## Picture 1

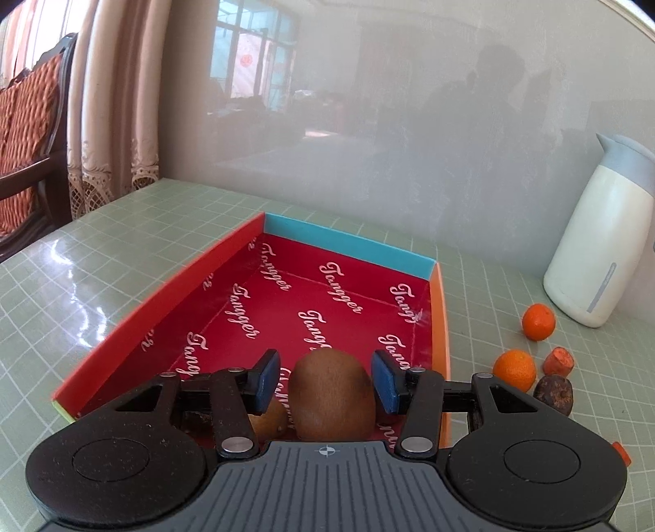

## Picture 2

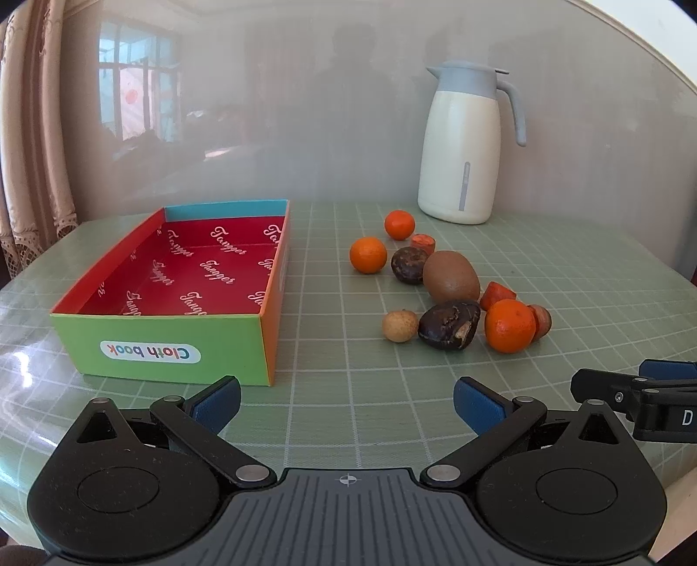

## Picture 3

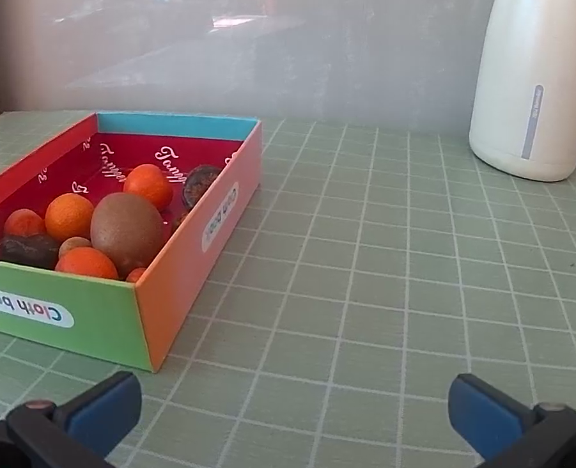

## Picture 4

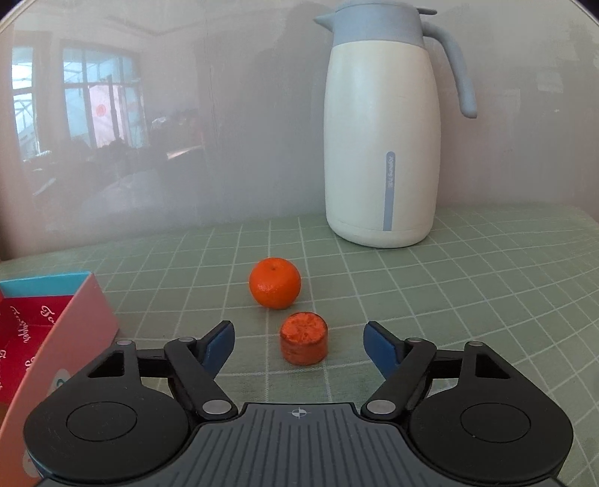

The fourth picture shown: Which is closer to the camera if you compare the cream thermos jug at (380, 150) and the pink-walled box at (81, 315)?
The pink-walled box

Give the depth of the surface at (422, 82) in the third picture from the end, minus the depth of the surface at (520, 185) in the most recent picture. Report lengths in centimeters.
10.1 centimeters

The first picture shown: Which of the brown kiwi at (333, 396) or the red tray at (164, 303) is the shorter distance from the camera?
The brown kiwi

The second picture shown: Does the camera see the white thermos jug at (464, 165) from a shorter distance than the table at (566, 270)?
No

